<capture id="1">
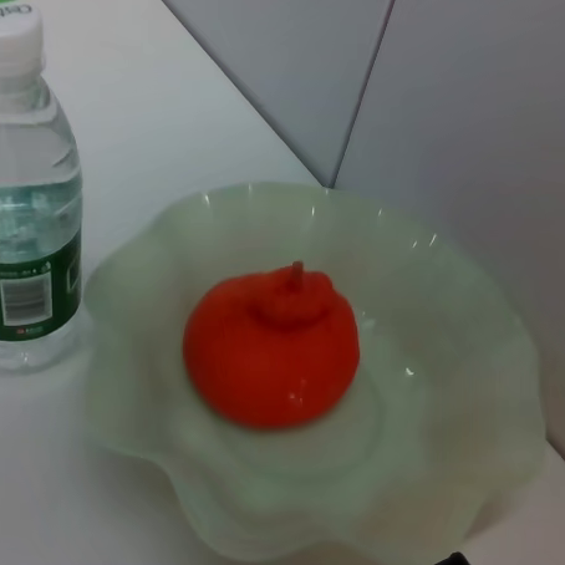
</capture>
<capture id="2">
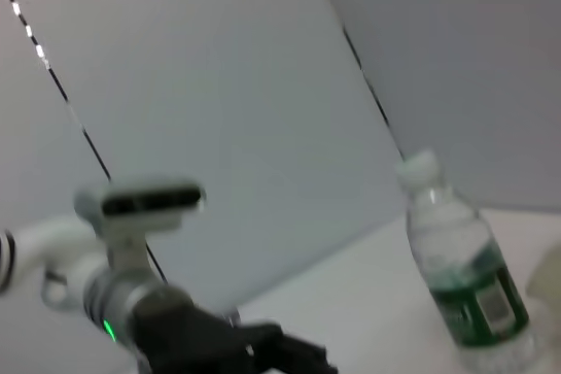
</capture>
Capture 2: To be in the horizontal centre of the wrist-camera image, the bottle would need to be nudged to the left.
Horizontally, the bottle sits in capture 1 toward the left.
